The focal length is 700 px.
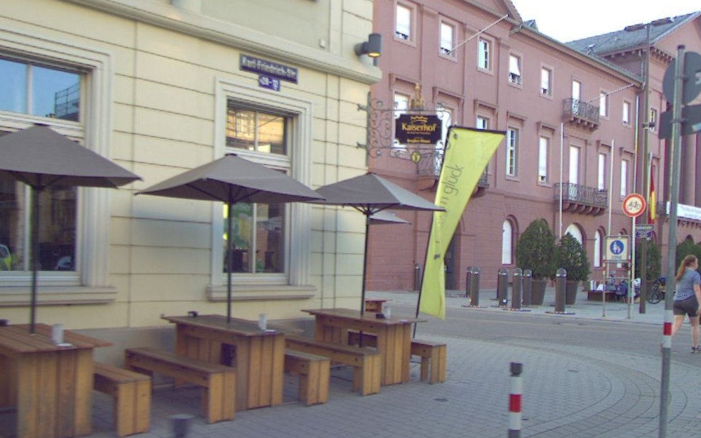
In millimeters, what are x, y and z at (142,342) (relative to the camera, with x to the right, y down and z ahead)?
(-2300, 1303, 7471)

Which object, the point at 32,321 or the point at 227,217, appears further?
the point at 227,217

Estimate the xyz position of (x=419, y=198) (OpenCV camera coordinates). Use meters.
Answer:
(0.84, -0.23, 8.61)

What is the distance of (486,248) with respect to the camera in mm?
37067

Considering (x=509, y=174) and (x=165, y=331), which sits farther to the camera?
(x=509, y=174)

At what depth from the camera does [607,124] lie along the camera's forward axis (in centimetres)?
4845

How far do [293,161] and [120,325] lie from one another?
10.6ft

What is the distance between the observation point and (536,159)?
41683 millimetres

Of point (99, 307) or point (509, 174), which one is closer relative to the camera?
point (99, 307)

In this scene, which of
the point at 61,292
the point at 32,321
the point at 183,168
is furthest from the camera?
the point at 183,168

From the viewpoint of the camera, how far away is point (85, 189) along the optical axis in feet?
23.9

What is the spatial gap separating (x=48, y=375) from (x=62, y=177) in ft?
5.39

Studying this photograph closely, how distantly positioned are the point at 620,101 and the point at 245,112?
45.5 meters

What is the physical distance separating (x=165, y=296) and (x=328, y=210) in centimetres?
275

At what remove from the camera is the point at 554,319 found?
698 inches

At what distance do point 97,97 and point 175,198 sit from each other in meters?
1.35

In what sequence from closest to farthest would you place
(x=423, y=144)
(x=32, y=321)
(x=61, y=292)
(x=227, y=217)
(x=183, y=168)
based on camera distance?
(x=32, y=321), (x=61, y=292), (x=183, y=168), (x=227, y=217), (x=423, y=144)

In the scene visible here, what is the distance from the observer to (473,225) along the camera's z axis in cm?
3599

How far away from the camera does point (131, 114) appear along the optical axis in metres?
7.56

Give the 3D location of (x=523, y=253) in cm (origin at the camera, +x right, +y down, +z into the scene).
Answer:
(631, 122, 2591)

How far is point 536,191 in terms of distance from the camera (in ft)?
136

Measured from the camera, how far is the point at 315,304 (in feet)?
30.9

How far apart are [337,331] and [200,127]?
305cm
